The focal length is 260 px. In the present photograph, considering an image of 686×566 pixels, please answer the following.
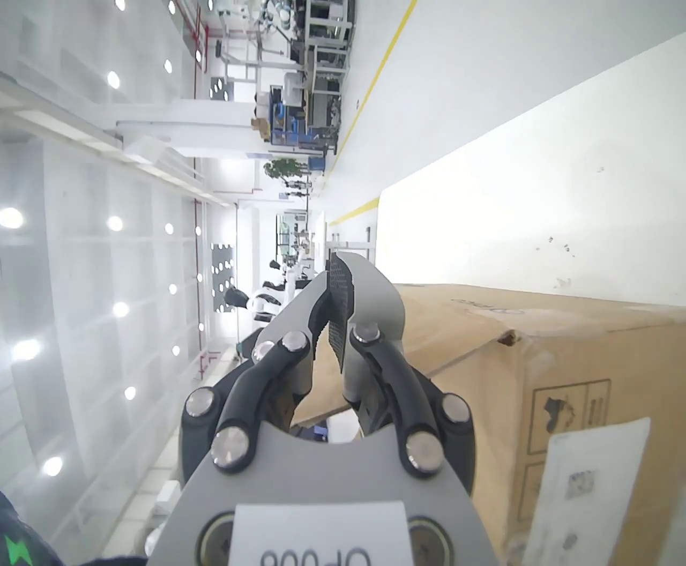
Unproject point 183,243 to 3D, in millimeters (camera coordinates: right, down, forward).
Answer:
(-3717, -660, 6254)

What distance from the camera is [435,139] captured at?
5.161ft

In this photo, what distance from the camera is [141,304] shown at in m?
4.768

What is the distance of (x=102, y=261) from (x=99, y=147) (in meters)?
1.782

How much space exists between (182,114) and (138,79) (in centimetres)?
99.5

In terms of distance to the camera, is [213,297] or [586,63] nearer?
[586,63]

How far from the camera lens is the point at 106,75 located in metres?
3.712

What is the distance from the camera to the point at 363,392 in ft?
0.289

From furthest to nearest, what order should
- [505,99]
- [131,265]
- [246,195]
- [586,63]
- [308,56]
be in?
[246,195], [131,265], [308,56], [505,99], [586,63]

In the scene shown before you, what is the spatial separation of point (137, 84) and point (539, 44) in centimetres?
618.6

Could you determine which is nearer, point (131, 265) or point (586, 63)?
point (586, 63)

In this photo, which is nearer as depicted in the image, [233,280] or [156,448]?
[156,448]

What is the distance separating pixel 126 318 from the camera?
4387 mm

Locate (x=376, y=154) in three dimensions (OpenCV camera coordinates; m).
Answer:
(0.434, -1.224, 2.713)

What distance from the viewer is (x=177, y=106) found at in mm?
4626

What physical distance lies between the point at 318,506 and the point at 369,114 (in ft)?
11.319

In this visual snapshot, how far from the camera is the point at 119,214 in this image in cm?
432.9

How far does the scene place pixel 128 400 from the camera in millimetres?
4257

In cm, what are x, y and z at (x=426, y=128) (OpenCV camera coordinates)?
(60.6, -93.9, 167.4)

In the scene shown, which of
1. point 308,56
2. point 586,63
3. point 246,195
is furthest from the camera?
point 246,195

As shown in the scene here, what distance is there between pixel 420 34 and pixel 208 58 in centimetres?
634.1

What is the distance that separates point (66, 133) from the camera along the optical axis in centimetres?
324.3

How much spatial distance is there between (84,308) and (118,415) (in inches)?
74.17
